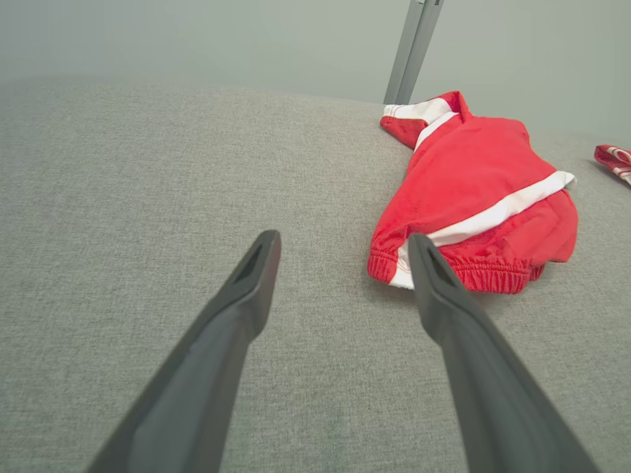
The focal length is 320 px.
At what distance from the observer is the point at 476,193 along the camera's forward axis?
218 mm

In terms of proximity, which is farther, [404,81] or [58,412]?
[404,81]

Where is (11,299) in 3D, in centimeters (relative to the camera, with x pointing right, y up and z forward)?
(-15.7, -3.3, 16.9)

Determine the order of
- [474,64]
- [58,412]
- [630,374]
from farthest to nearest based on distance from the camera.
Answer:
1. [474,64]
2. [630,374]
3. [58,412]

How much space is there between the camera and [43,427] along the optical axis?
0.451 ft

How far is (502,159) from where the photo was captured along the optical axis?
0.842 feet

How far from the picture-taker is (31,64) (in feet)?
1.68

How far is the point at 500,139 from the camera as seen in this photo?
0.28 metres

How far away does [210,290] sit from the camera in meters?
0.19

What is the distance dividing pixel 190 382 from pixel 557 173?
0.32m

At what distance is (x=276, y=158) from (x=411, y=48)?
1.823 feet

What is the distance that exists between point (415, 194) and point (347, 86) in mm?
558

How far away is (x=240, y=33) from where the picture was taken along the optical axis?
0.57 meters

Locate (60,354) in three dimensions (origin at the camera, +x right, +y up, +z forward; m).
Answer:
(-0.121, -0.056, 0.156)

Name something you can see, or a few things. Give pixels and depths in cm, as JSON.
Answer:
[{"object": "crumpled garment", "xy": [462, 193], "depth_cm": 21.7}]

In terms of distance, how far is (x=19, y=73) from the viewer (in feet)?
1.69

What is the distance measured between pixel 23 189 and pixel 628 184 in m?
0.59

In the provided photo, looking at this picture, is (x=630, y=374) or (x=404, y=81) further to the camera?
(x=404, y=81)
